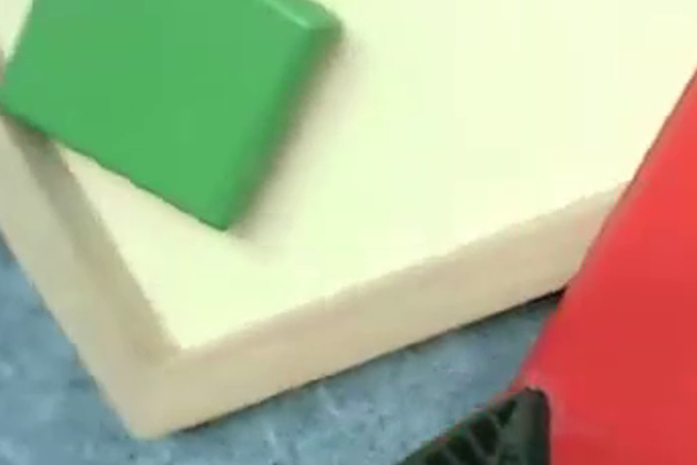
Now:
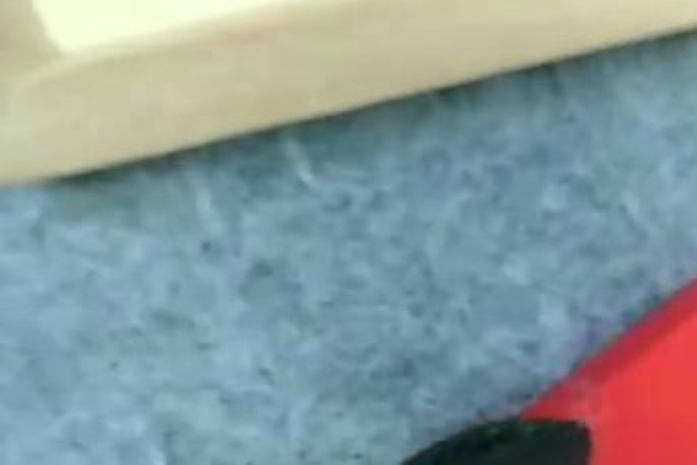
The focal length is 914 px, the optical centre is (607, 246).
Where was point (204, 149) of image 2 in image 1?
[270, 400]
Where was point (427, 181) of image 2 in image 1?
[412, 406]
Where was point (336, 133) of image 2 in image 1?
[350, 380]
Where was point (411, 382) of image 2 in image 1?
out of view
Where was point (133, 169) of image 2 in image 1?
[227, 419]
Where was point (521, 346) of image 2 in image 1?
out of view
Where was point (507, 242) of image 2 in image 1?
hidden
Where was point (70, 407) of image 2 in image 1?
out of view
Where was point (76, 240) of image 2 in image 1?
out of view
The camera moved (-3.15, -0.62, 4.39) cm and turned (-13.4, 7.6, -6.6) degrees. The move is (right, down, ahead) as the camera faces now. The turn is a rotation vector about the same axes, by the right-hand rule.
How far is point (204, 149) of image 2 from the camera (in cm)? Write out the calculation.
In image 1: (270, 400)
Lens distortion: small
Without the rotation = (270, 400) rotated by (13.4, -7.6, 6.6) degrees = (123, 139)
Disparity in x = 123 - 204 = -81 px
Pixels from centre = 123 - 607 = -484 px
Depth = (focal length × move right - pixels from centre × move ahead) / disparity = (914 × (-3.15) - (-484) × 4.39) / (-81) = (-2879.1 - (-2124.76)) / (-81) = -754.34 / (-81) = 9.3 cm
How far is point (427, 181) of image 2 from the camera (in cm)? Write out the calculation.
In image 1: (412, 406)
Lens distortion: small
Without the rotation = (412, 406) rotated by (13.4, -7.6, 6.6) degrees = (278, 161)
Disparity in x = 278 - 427 = -149 px
Pixels from centre = 278 - 607 = -329 px
Depth = (focal length × move right - pixels from centre × move ahead) / disparity = (914 × (-3.15) - (-329) × 4.39) / (-149) = (-2879.1 - (-1444.31)) / (-149) = -1434.79 / (-149) = 9.6 cm
